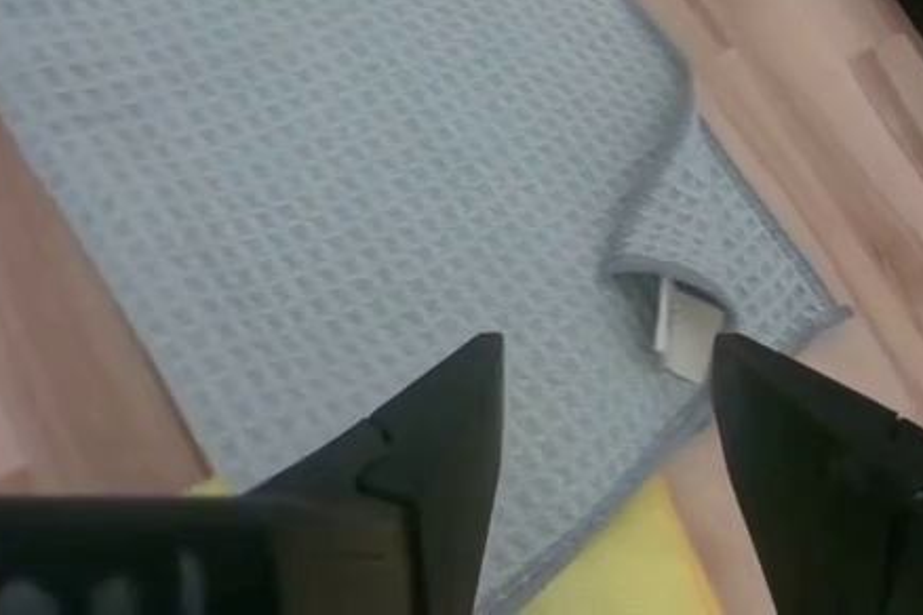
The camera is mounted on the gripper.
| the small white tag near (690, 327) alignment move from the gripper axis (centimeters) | right by 3.7 / down by 5.2 |
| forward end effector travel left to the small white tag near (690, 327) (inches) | 4.2 |
